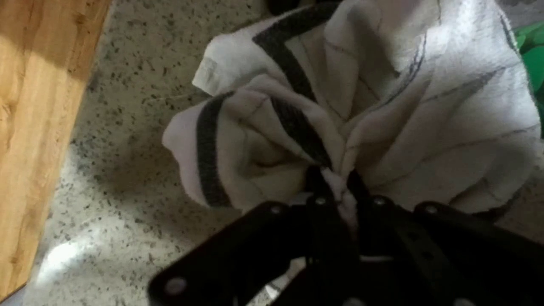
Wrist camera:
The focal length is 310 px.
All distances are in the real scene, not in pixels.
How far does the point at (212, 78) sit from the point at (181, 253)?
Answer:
About 132 mm.
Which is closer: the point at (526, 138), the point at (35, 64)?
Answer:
The point at (526, 138).
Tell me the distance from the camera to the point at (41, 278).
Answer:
About 246 mm.
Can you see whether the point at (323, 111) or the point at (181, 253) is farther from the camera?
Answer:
The point at (181, 253).
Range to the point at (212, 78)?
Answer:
About 180 mm.
